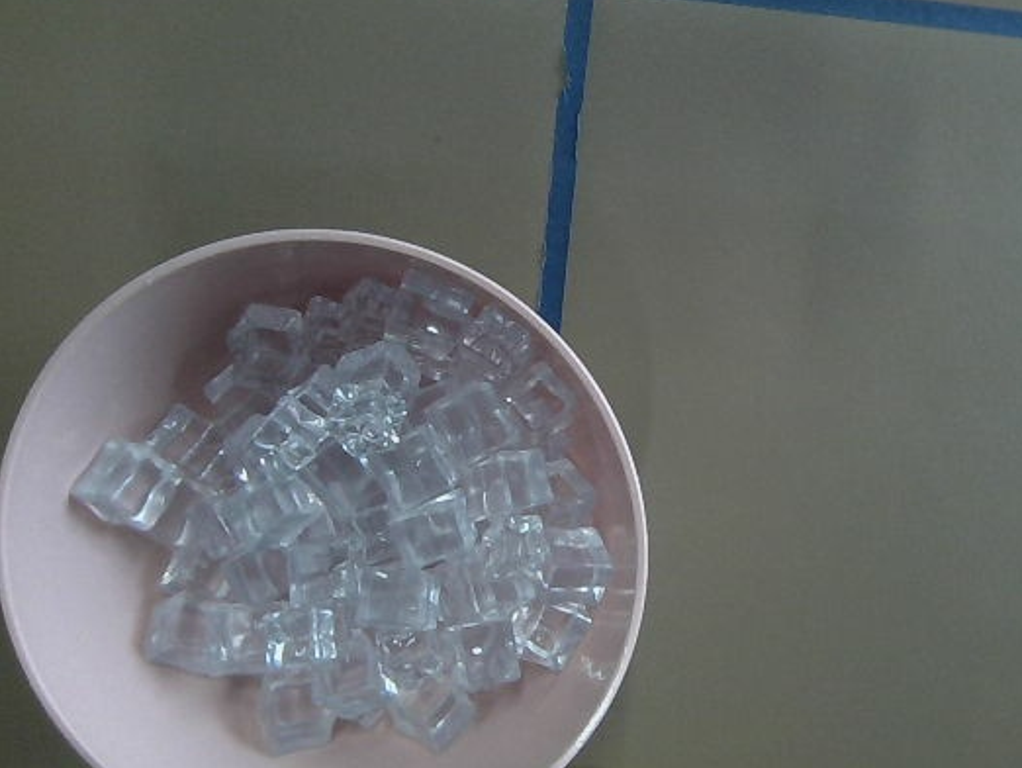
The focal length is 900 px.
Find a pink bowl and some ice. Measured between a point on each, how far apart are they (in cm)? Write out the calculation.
Pink bowl: at (165, 733), depth ≈ 31.3 cm
Ice: at (296, 723), depth ≈ 33.5 cm
Gap in the image plane ≈ 3.8 cm
Depth gap = 33.5 - 31.3 = 2.2 cm
Distance = √(gap in the image plane² + depth gap²) = √(3.8² + 2.2²) = 4.4 cm
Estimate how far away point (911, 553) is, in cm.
38.2
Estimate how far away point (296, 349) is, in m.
0.328
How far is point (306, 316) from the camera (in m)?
0.327
